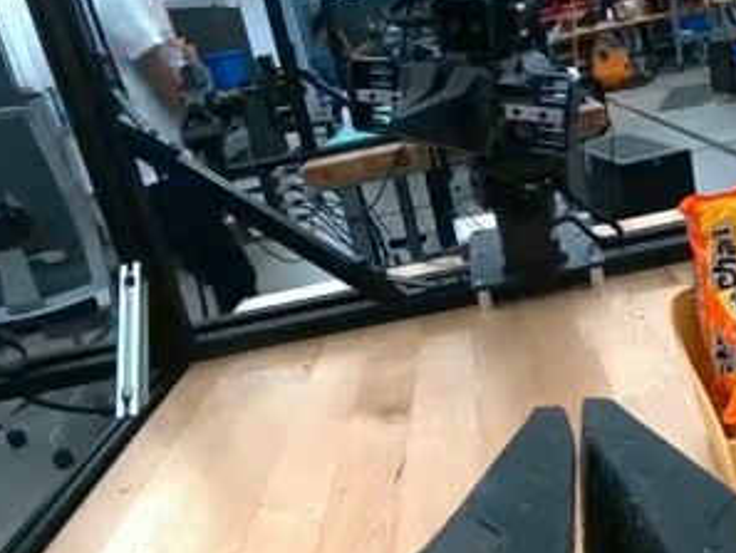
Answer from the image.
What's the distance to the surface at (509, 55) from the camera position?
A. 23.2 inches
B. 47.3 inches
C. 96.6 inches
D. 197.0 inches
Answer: A
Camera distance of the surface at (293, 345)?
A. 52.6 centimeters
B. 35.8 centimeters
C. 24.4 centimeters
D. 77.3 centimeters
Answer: D
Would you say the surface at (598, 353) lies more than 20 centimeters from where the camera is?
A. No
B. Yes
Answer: B
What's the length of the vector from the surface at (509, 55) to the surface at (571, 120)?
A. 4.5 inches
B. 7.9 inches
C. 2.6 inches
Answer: C
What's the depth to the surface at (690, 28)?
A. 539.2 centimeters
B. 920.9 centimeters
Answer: A
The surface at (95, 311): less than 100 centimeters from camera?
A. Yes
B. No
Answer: A
